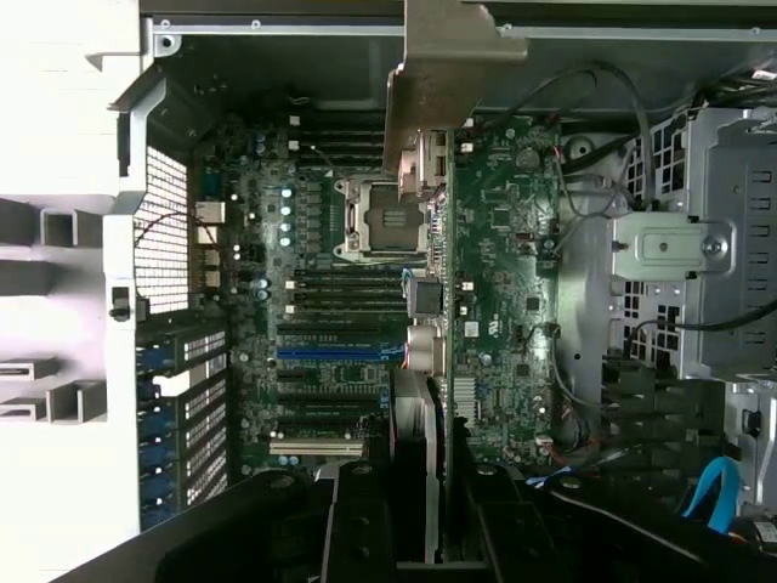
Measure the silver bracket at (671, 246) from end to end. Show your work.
Actual span ≈ 8.6 cm
Edges: (613, 246), (730, 246)
Apparent span = 730 - 613 = 117 px
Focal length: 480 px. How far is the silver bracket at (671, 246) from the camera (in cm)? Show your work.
Distance from the camera = focal length * actual span / apparent span = 480 * 8.6 / 117 = 35.3 cm
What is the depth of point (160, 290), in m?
0.33
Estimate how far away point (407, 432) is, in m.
0.12
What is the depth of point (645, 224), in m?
0.34
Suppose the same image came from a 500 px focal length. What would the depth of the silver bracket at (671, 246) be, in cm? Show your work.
Distance from the camera = focal length * actual span / apparent span = 500 * 8.6 / 117 = 36.8 cm
